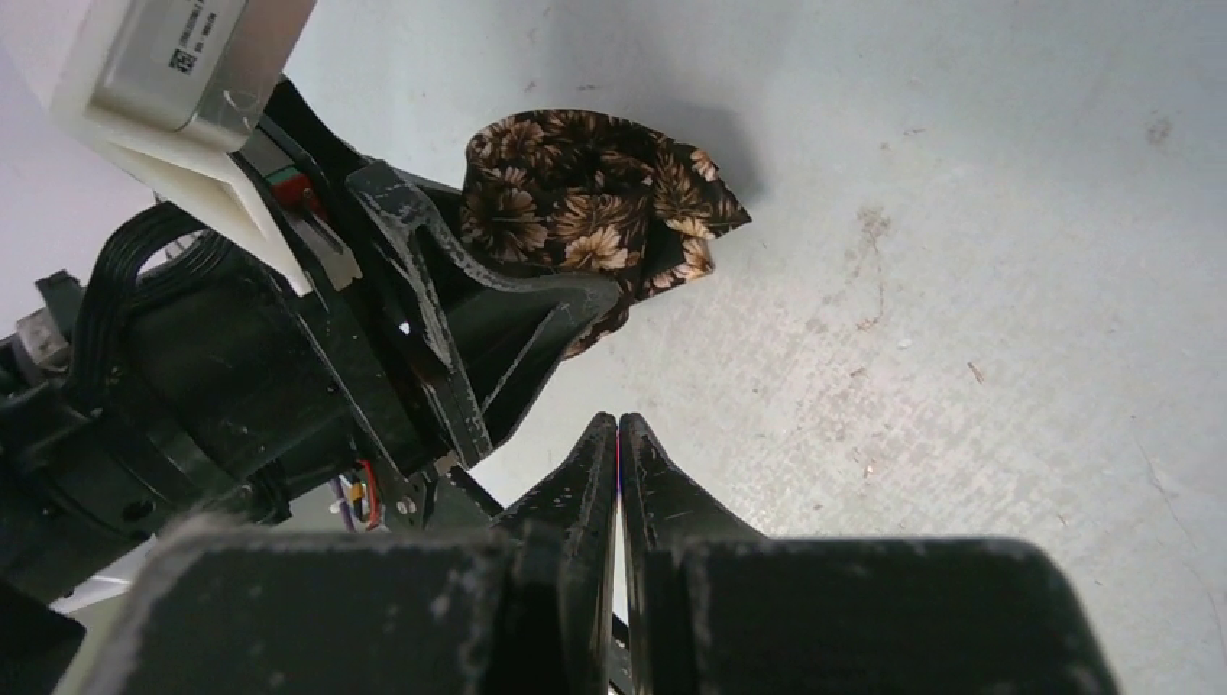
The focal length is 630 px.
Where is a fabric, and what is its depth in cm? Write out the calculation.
Location: (593, 196)
Edge pixels: (530, 111), (650, 297)
Apparent span = sqrt((650 - 530)**2 + (297 - 111)**2) = 221 px
True span ~ 8.1 cm
Depth = focal length * true span / apparent span = 630 * 8.1 / 221 = 23.1 cm
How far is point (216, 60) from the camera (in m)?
0.102
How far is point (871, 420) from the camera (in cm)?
22.2
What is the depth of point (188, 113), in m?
0.104
